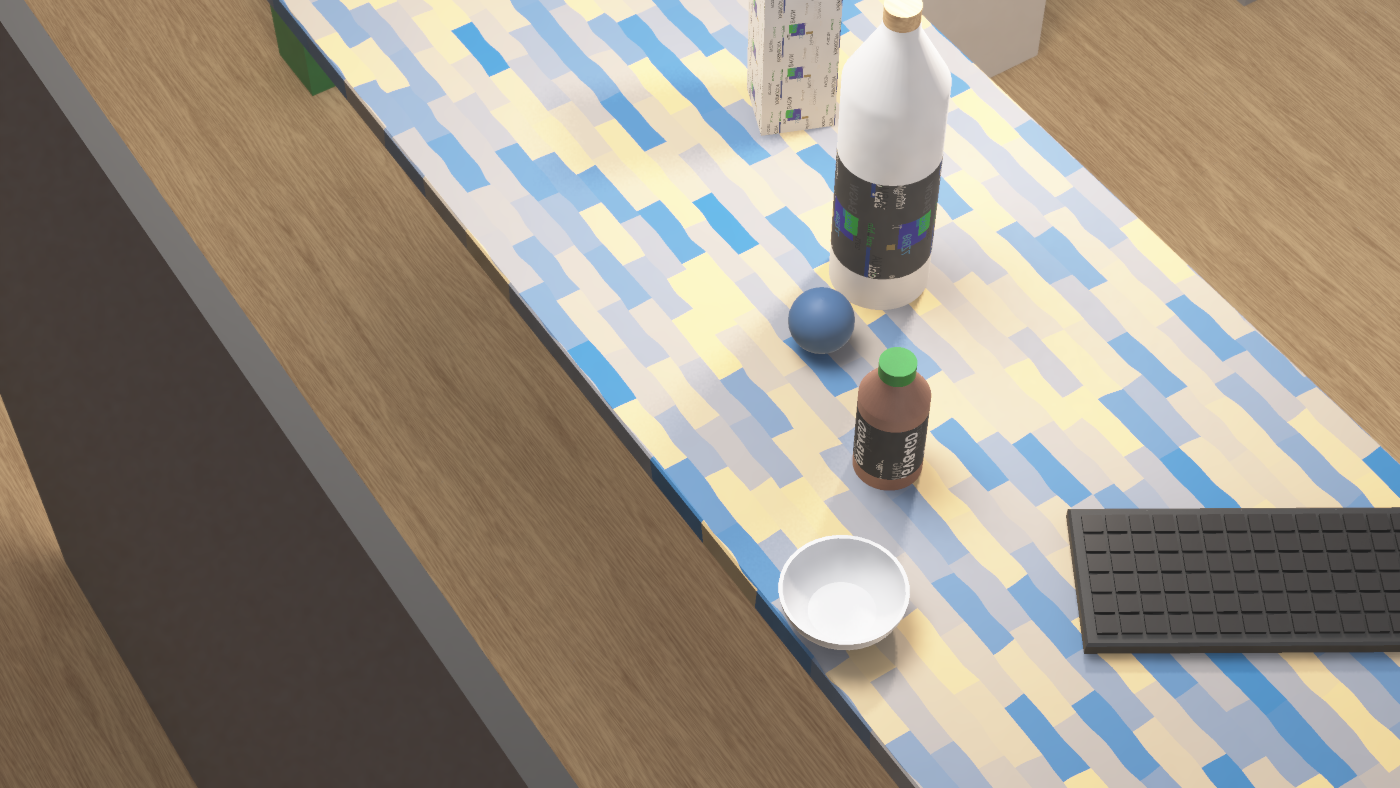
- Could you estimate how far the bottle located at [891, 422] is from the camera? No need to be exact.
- 178 cm
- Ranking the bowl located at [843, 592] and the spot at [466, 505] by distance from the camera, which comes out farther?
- the spot at [466, 505]
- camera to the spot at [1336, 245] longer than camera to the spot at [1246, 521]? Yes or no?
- yes
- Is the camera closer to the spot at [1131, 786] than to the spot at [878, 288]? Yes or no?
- yes
